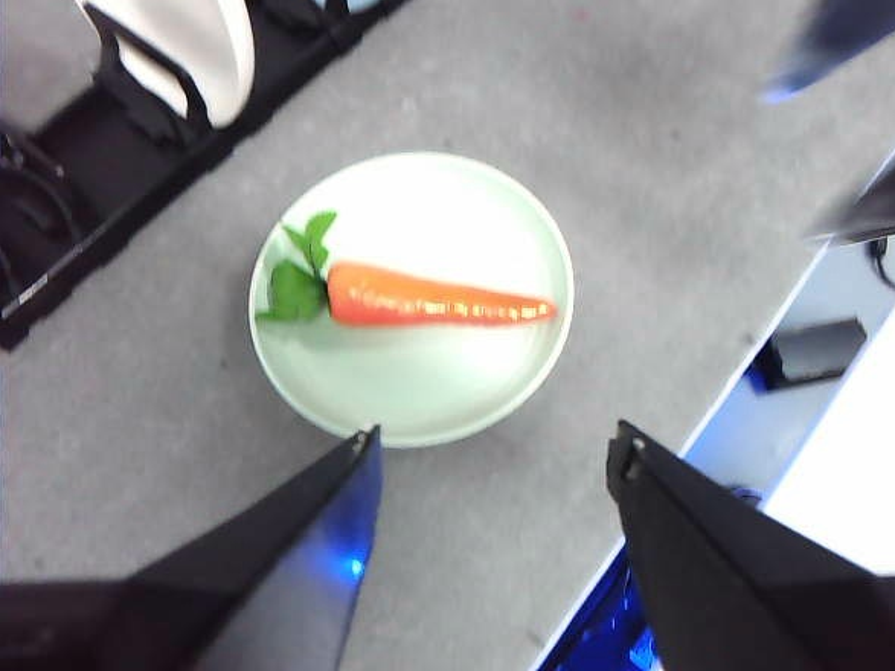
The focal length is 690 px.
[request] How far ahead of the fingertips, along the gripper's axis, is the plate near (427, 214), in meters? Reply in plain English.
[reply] The along-axis distance from the fingertips to the plate near (427, 214) works out to 0.355 meters.
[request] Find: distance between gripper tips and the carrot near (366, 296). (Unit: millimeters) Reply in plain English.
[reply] The straight-line distance between the gripper tips and the carrot near (366, 296) is 303 millimeters.
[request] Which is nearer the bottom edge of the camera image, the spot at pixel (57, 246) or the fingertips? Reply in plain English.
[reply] The fingertips are nearer the bottom of the camera image than the spot at pixel (57, 246).
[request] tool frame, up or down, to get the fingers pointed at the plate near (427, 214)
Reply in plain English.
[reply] In the tool frame, pointing straight at the plate near (427, 214) requires the gripper to move down.
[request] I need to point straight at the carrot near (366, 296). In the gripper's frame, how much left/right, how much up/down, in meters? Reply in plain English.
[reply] The sideways and vertical offset from the gripper's axis to the carrot near (366, 296) is 0.080 meters to the left and 0.071 meters down.
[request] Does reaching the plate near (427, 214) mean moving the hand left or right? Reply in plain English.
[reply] Measured against the claw, the plate near (427, 214) lies left.
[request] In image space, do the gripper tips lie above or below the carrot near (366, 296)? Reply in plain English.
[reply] The gripper tips appear below the carrot near (366, 296) in the picture.
